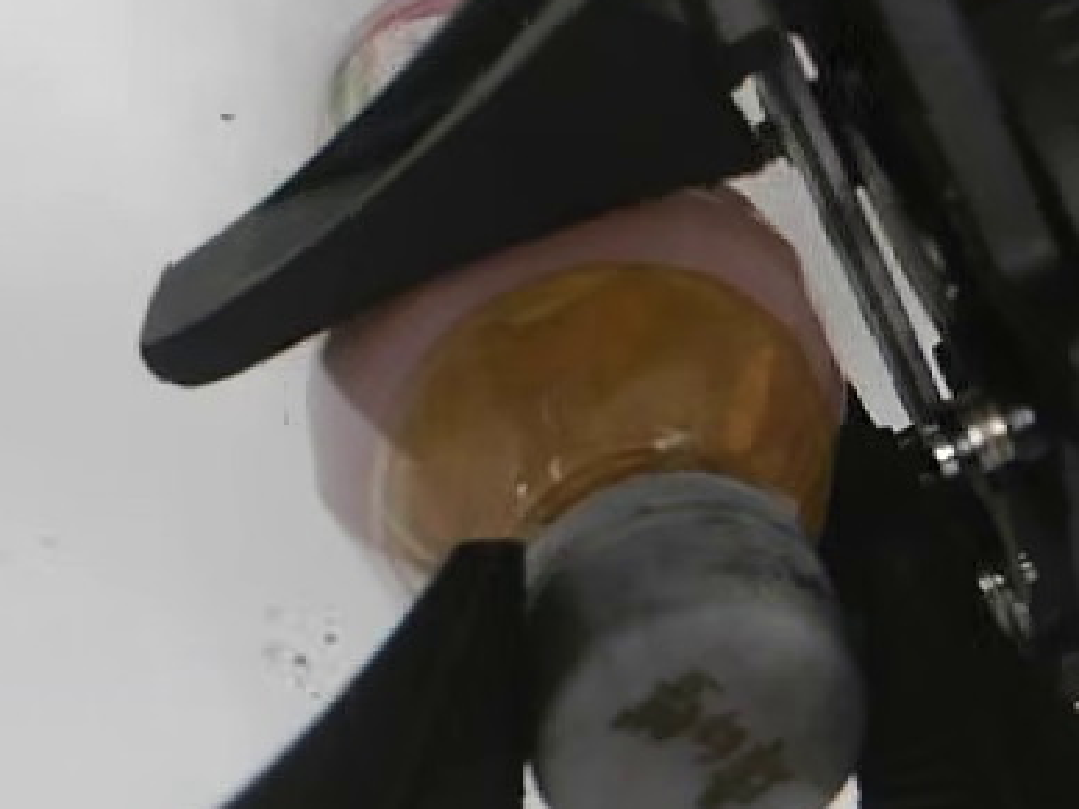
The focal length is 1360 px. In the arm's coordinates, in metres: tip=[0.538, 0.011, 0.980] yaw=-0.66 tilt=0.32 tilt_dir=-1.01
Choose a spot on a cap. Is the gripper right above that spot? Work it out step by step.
Cap: pixel (693, 707)
Spot straight below the gripper: (699, 660)
Error right in the image ≈ -0.005 m
Error up in the image ≈ 0.008 m, ignoring height (the point only appears below the landing spot because of the viewpoint)
Image right, in the arm's axes = (cos(yaw), sin(yaw)) = (cos(-0.66), sin(-0.66)) = (0.790, -0.613)
Image up, in the arm's axes = (-sin(yaw), cos(yaw)) = (0.613, 0.790)
Move = error right * image right + error up * image up = -0.005 * (0.790, -0.613) + 0.008 * (0.613, 0.790) = (0.001, 0.009) m
Goal = tip + move = (0.538, 0.011) + (0.001, 0.009) = (0.539, 0.020) m
Distance to move = sqrt(0.001^2 + 0.009^2) = 0.009 m
Lined up (within 0.02 m)? 0.009 < 0.02, so yes
